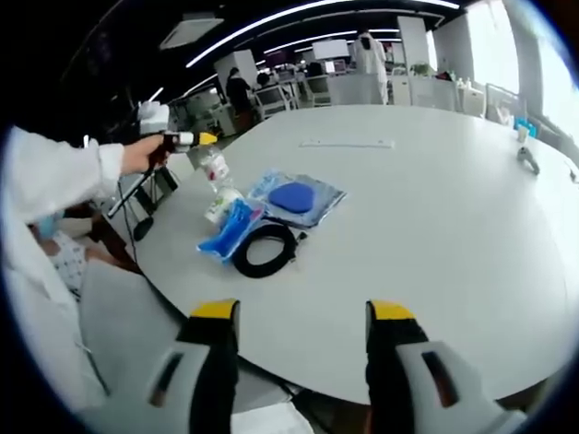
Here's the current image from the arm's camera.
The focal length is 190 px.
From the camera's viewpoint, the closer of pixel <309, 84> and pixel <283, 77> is pixel <309, 84>.
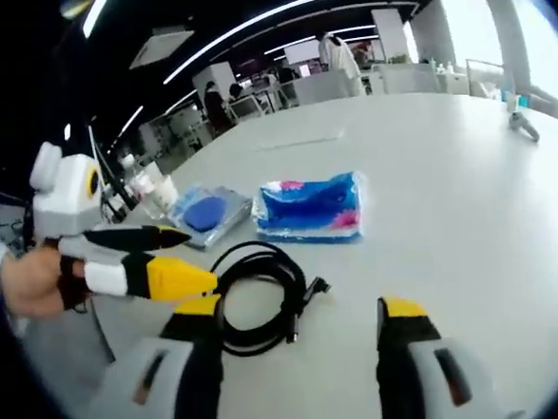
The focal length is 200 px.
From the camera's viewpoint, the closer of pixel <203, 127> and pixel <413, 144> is pixel <413, 144>.
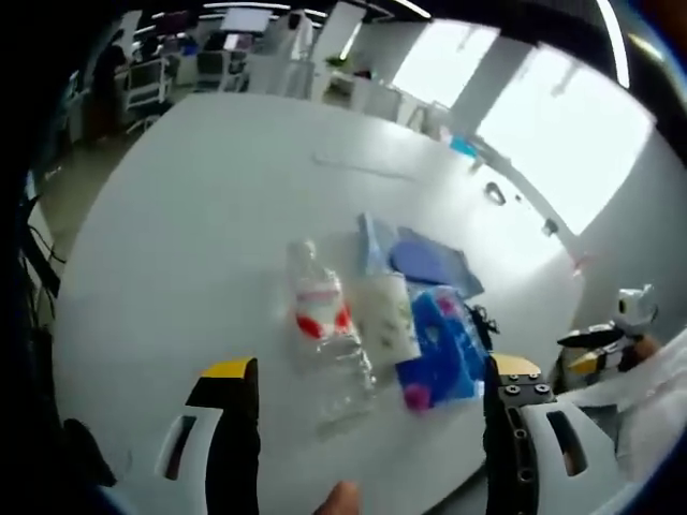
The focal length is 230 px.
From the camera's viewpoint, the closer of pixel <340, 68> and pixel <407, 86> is pixel <340, 68>.
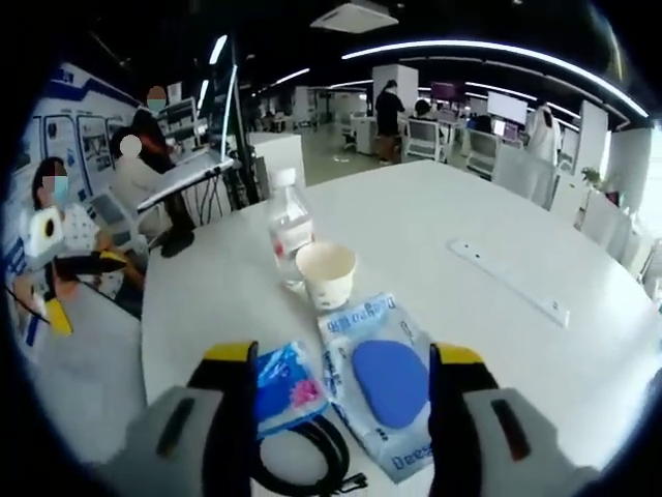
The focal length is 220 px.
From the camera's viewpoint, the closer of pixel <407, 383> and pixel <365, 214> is pixel <407, 383>.
